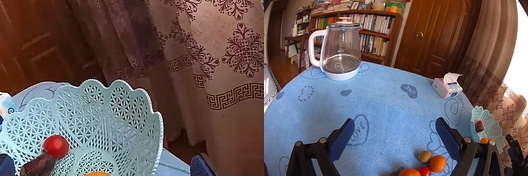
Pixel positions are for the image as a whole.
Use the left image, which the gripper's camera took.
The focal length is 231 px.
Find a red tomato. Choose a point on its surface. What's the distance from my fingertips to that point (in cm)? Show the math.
Where the fingertips would meet: at (102, 156), depth ≈ 12.9 cm
Red tomato: at (55, 145), depth ≈ 24.8 cm
Forward = object depth − fingertip depth = 24.8 − 12.9 = 11.9 cm
Right of the fingertips ≈ -5.1 cm
Down from the fingertips ≈ 2.2 cm
Total distance = √(forward² + right² + down²) = √(11.9² + (-5.1)² + 2.2²) = 13.1 cm
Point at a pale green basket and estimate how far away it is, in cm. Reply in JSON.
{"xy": [103, 110], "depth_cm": 26.0}
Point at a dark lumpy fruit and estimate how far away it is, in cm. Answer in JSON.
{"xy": [36, 170], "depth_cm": 21.4}
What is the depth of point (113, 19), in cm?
80.3
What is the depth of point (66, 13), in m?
1.168
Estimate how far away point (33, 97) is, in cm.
43.7
